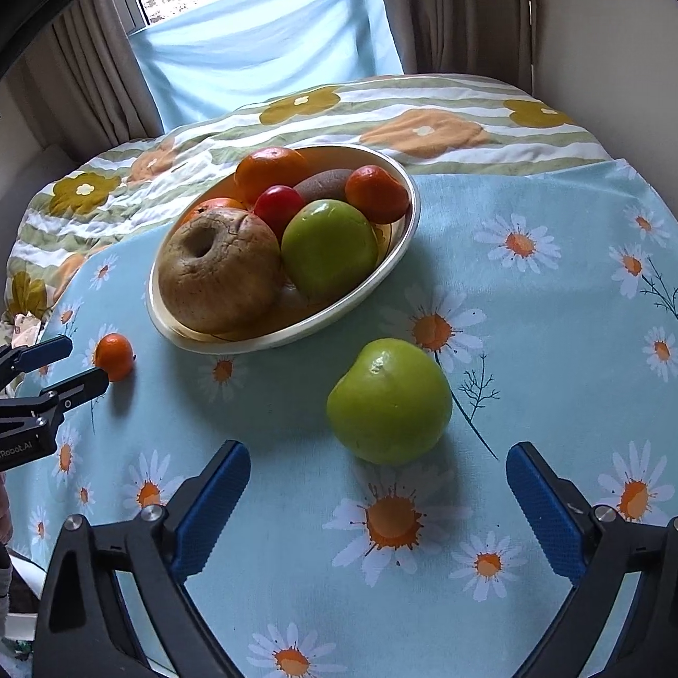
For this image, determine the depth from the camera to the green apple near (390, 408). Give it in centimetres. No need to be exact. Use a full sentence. The range from the camera to the green apple near (390, 408) is 11 cm.
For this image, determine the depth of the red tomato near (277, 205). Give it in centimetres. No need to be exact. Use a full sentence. The range from the camera to the red tomato near (277, 205) is 17 cm.
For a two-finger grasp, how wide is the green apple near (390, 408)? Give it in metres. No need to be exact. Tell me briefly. The green apple near (390, 408) is roughly 0.04 m across.
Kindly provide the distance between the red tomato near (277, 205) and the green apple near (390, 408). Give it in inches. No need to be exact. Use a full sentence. The distance of the red tomato near (277, 205) from the green apple near (390, 408) is about 5 in.
